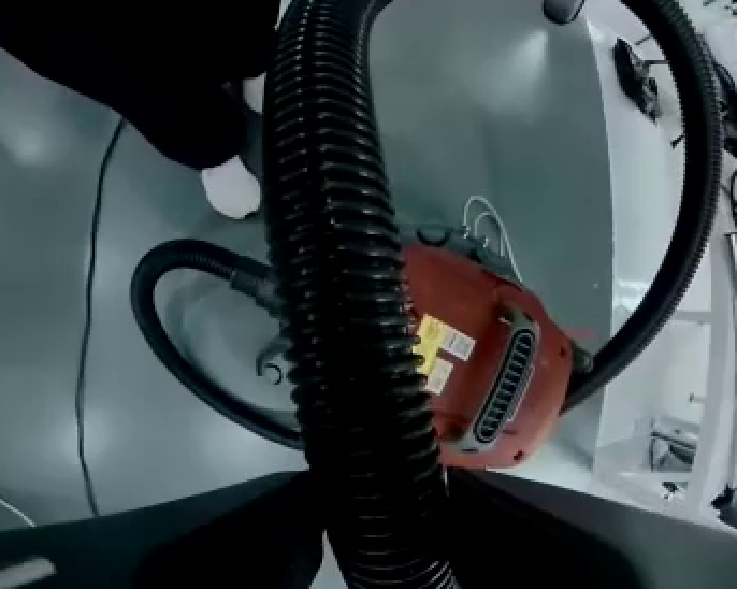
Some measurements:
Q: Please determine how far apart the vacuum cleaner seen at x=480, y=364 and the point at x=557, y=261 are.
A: About 70.8 cm.
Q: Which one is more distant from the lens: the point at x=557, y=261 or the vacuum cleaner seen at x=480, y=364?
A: The point at x=557, y=261.
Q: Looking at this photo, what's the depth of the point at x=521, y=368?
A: About 25.3 cm.
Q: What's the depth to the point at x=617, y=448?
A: About 105.2 cm.
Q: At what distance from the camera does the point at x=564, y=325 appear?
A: About 83.4 cm.
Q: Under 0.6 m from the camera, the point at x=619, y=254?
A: Nope.
